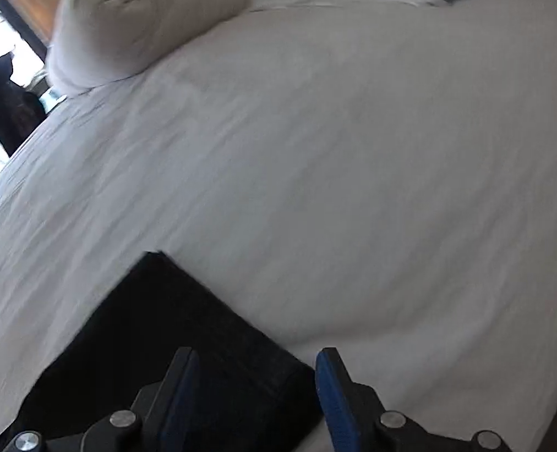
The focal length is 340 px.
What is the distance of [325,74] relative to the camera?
40.4 centimetres

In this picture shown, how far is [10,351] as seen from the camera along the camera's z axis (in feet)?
0.954

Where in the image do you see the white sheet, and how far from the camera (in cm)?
[337, 160], 28.9 cm

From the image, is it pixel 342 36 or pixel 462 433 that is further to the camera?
pixel 342 36

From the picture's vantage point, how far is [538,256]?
0.168 m

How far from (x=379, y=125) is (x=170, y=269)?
0.228 m

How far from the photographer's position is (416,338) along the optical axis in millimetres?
171

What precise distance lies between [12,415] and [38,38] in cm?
243.6

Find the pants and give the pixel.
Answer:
(172, 358)

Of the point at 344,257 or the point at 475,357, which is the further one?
the point at 344,257

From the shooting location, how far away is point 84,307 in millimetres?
287

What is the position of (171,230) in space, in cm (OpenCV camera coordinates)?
(-10.1, 0.3, 31.0)

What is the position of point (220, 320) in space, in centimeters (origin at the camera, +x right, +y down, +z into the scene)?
(-3.6, 6.0, 20.7)

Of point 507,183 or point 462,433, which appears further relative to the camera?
point 507,183

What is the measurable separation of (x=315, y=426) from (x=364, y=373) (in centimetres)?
4.0

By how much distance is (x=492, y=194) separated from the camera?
0.688 ft

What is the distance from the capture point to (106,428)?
63mm

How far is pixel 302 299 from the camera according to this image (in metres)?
0.216
